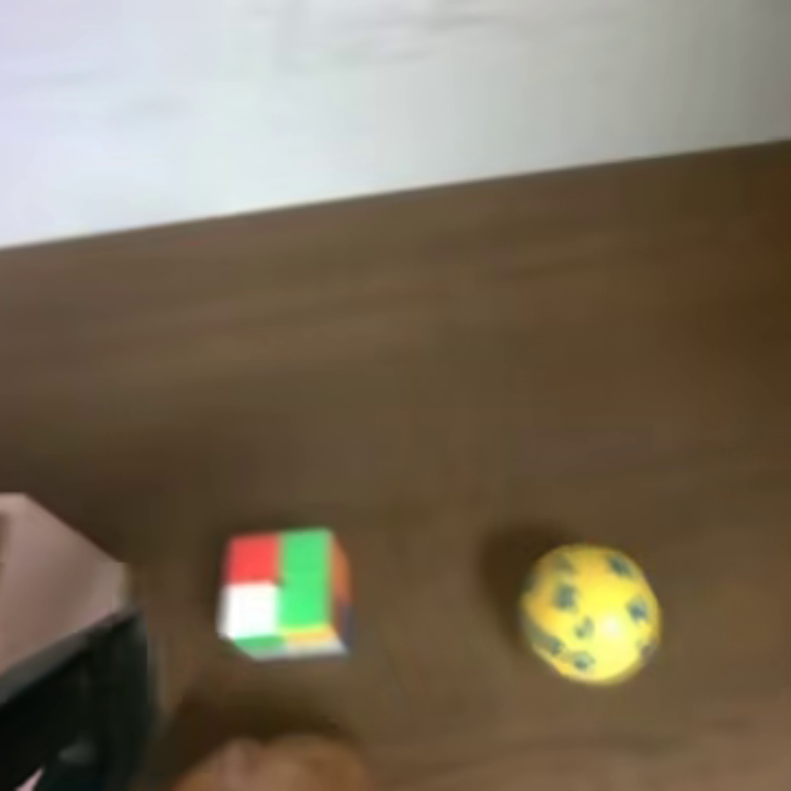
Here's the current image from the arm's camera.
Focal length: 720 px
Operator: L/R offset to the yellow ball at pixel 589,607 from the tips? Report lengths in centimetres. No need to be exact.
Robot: right: 4 cm
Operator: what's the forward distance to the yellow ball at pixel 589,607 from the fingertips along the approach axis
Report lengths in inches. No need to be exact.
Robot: 7 in
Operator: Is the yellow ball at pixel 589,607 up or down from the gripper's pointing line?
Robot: down
